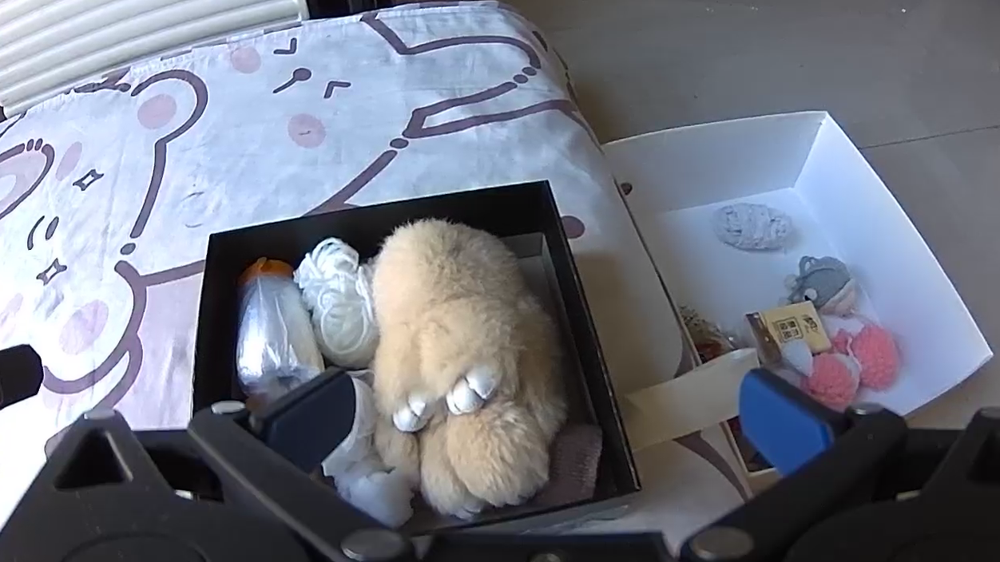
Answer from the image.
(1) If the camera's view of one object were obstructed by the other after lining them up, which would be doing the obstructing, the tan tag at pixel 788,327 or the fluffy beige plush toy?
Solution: the fluffy beige plush toy
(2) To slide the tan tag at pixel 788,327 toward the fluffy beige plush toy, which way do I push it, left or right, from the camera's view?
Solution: left
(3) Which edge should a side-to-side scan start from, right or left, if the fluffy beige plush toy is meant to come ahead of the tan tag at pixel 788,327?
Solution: left
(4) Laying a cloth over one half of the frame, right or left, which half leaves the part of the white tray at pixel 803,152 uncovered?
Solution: left
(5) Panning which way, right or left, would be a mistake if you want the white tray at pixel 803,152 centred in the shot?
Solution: left
